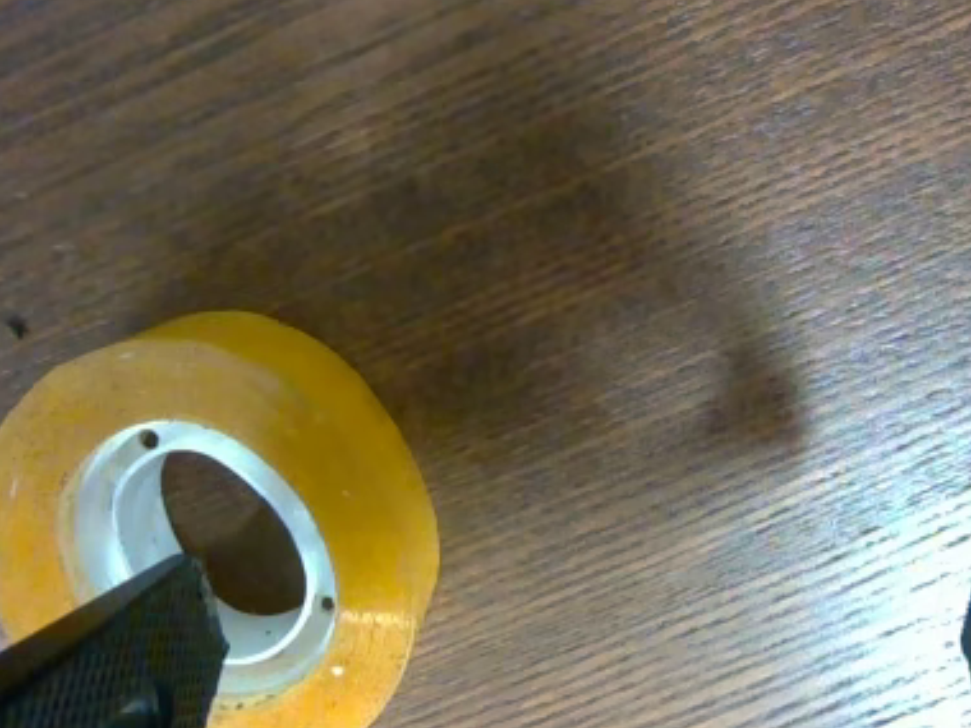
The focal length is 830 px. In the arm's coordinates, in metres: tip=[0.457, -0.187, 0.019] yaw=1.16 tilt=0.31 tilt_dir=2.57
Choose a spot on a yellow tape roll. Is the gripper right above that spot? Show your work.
Yellow tape roll: at (223, 374)
Where the gripper would land: (588, 510)
Offset right in the image: about -0.043 m
Offset up in the image: about 0.025 m
Image right, in the arm's axes = (cos(yaw), sin(yaw)) = (cos(1.16), sin(1.16)) = (0.399, 0.917)
Image up, in the arm's axes = (-sin(yaw), cos(yaw)) = (-0.917, 0.399)
Move = offset right * image right + offset up * image up = -0.043 * (0.399, 0.917) + 0.025 * (-0.917, 0.399) = (-0.040, -0.029) m
New position = tip + move = (0.457, -0.187) + (-0.040, -0.029) = (0.417, -0.216) m
Length of the move = sqrt((-0.040)^2 + (-0.029)^2) = 0.049 m
Lined up (within 0.02 m)? 0.049 >= 0.02, so no
